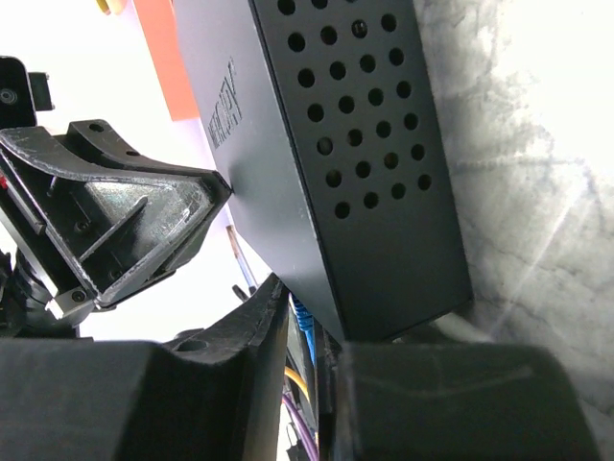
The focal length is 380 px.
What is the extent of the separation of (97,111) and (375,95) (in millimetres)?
670

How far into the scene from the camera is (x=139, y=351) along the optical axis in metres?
0.034

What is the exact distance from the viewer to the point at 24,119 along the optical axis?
8.61 inches

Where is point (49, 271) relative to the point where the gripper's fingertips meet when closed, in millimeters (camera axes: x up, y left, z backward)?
(-3, 128, -38)

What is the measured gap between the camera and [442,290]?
0.218 ft

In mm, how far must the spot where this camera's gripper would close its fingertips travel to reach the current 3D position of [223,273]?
674

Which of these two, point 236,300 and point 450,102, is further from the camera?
point 236,300

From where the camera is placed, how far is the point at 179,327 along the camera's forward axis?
800mm

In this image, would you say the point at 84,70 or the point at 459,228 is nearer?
the point at 459,228

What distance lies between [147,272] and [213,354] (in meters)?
0.136

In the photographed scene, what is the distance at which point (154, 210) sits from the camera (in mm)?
171

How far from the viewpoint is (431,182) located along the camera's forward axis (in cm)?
6.3

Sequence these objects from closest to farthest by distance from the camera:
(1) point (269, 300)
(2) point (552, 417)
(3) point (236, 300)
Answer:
(2) point (552, 417) → (1) point (269, 300) → (3) point (236, 300)

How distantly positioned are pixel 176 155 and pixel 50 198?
19.98 inches

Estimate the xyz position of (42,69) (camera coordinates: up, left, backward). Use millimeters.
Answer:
(237, 406, -557)

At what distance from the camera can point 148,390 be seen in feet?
0.116

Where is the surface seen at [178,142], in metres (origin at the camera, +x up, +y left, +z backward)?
(0.151, 0.238, -0.661)

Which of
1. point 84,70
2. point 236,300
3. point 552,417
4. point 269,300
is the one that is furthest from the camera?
point 236,300

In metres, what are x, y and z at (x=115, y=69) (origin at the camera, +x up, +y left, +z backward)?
(0.250, 0.313, -0.588)

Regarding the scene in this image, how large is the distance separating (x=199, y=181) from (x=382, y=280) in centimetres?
11.4

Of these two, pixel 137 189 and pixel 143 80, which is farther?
pixel 143 80

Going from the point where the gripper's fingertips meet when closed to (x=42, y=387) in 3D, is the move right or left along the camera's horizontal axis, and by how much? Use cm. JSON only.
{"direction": "left", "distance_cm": 1.8}

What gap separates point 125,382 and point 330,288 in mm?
36

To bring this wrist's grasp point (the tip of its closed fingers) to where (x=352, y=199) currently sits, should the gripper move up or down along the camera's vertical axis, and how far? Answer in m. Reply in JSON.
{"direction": "up", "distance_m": 0.023}

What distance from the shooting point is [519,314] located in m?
0.058

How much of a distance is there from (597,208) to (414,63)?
0.111ft

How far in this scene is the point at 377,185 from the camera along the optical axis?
0.200ft
